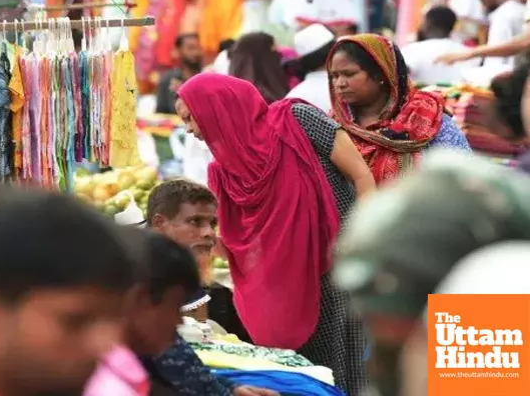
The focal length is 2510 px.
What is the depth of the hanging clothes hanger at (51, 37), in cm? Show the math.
Opposite edges: (51, 18), (50, 52)
Physical size ≈ 12.2 cm
Size in the image = √((51 - 50)² + (52 - 18)²) = 34 px
Depth = focal length × physical size / size in the image = 2510 × 12.2 / 34 = 900.6 cm
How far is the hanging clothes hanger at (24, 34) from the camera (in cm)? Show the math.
Opposite edges: (21, 20), (24, 47)
Physical size ≈ 10.1 cm
Size in the image = √((24 - 21)² + (47 - 20)²) = 27 px
Depth = focal length × physical size / size in the image = 2510 × 10.1 / 27 = 938.9 cm
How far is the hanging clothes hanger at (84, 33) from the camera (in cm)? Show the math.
Opposite edges: (83, 17), (83, 50)
Physical size ≈ 12.3 cm
Size in the image = 50 - 17 = 33 px
Depth = focal length × physical size / size in the image = 2510 × 12.3 / 33 = 935.5 cm
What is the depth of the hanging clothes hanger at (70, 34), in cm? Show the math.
Opposite edges: (66, 17), (71, 50)
Physical size ≈ 12.2 cm
Size in the image = √((71 - 66)² + (50 - 17)²) = 33 px
Depth = focal length × physical size / size in the image = 2510 × 12.2 / 33 = 927.9 cm
